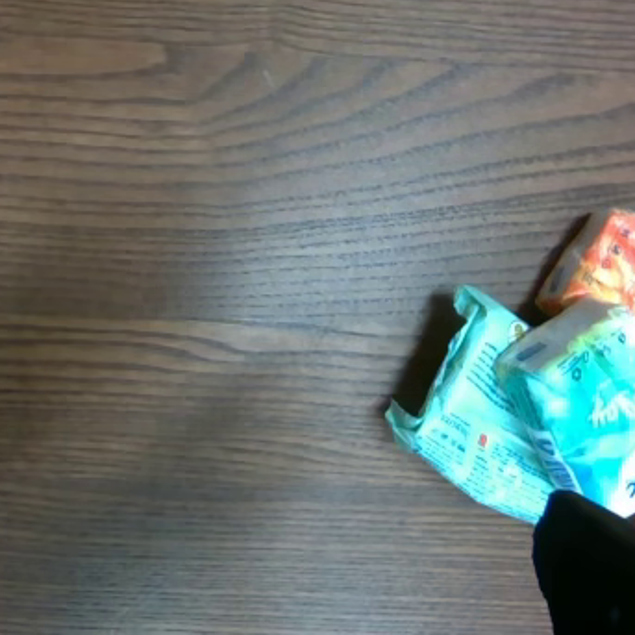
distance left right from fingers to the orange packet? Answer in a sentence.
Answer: The arm's lateral step to align the jaws with the orange packet is 16.3 cm to the right.
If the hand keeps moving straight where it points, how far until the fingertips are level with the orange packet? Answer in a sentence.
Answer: Along where the gripper points, the separation between its tips and the orange packet is 16.2 cm.
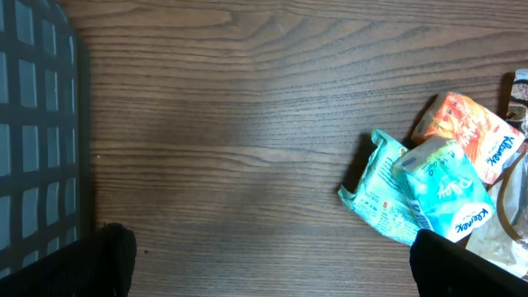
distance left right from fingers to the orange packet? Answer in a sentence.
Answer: The arm's lateral step to align the jaws with the orange packet is 16.3 cm to the right.
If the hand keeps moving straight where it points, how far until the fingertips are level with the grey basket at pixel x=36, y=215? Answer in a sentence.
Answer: Along where the gripper points, the separation between its tips and the grey basket is 6.0 cm.
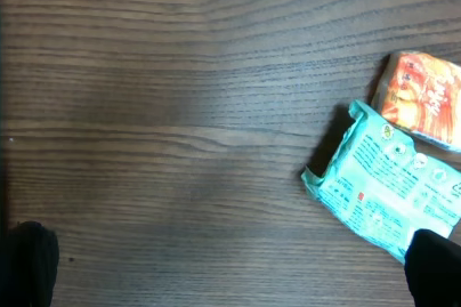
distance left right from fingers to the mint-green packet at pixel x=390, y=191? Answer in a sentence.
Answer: The arm's lateral step to align the jaws with the mint-green packet at pixel x=390, y=191 is 11.1 cm to the right.
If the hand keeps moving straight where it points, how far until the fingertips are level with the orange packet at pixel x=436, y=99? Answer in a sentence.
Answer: Along where the gripper points, the separation between its tips and the orange packet at pixel x=436, y=99 is 15.8 cm.
